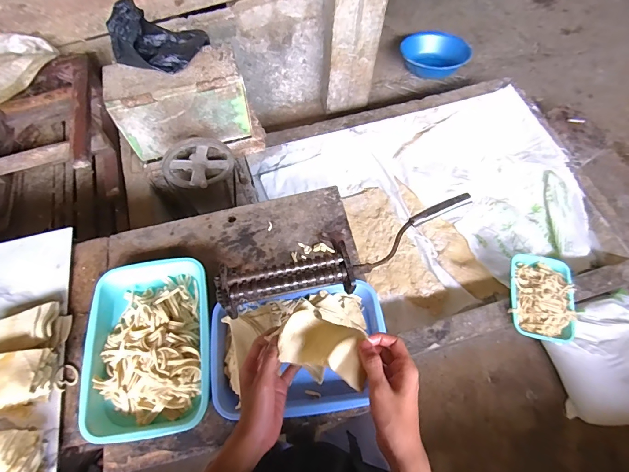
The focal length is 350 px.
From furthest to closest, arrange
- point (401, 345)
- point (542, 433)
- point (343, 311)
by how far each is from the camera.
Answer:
1. point (542, 433)
2. point (343, 311)
3. point (401, 345)

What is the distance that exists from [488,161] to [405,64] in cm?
88.0

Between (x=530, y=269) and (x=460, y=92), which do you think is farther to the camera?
(x=460, y=92)

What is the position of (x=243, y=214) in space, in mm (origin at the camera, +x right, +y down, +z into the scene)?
(-161, -48, 787)

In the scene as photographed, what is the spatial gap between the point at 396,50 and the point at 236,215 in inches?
78.66

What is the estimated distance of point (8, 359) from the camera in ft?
1.855

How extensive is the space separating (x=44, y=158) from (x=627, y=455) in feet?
7.797

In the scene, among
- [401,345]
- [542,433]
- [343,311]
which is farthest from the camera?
[542,433]

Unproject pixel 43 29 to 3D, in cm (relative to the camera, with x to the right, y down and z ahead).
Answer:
(-104.7, -79.5, 133.1)

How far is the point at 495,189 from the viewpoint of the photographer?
1.770m

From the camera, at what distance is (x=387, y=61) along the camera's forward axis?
224.1 centimetres

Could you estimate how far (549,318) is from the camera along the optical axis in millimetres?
1297

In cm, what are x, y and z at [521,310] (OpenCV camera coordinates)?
(76.7, 27.5, 131.8)

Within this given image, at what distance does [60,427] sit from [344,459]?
19.47 inches

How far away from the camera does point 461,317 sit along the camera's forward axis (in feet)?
4.373

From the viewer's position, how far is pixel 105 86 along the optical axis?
0.879 metres

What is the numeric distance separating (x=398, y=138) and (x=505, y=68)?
95.6cm

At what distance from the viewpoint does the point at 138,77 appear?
887 mm

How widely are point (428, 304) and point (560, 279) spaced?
493 millimetres

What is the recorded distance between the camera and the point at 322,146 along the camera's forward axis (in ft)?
5.804

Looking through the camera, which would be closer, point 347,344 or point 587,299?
point 347,344

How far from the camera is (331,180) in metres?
1.833
